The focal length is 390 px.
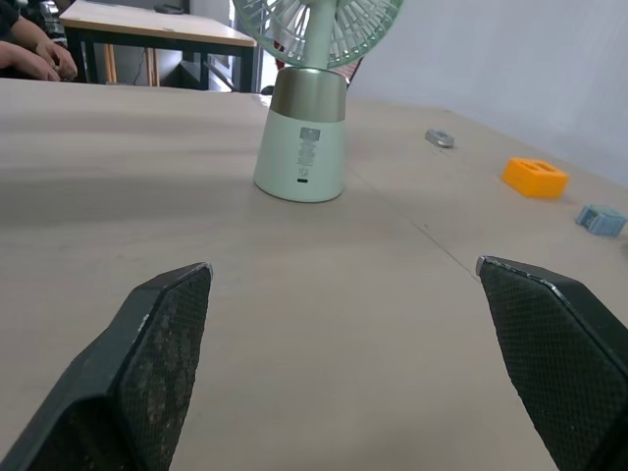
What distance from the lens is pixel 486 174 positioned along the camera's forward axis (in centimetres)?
46.7

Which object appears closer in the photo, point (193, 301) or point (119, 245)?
point (193, 301)

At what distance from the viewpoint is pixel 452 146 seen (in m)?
0.550

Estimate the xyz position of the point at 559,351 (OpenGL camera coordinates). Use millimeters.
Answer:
(45, -21, -69)

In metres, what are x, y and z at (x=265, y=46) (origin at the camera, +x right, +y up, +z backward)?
(-0.036, 0.147, -0.295)

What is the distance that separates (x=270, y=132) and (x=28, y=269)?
198 mm

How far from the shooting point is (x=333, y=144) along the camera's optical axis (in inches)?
12.40

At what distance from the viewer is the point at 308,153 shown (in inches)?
12.28

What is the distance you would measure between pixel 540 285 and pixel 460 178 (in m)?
0.394

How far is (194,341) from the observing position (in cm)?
8.6

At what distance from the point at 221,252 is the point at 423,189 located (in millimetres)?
234

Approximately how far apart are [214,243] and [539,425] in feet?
0.695

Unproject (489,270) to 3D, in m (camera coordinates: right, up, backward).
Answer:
(0.044, -0.008, -0.095)

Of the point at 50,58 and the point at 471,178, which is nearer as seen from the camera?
the point at 471,178

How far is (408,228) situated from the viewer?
31.4 cm

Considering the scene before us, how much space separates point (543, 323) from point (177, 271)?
77mm

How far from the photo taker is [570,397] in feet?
0.217

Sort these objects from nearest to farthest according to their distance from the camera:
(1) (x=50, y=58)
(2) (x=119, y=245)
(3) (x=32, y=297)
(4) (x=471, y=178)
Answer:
1. (3) (x=32, y=297)
2. (2) (x=119, y=245)
3. (4) (x=471, y=178)
4. (1) (x=50, y=58)

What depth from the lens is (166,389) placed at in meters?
0.069

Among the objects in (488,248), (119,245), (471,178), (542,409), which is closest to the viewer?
(542,409)

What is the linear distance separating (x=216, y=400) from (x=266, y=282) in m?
0.086

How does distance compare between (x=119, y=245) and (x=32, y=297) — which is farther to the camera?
(x=119, y=245)

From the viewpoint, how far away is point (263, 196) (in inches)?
12.68
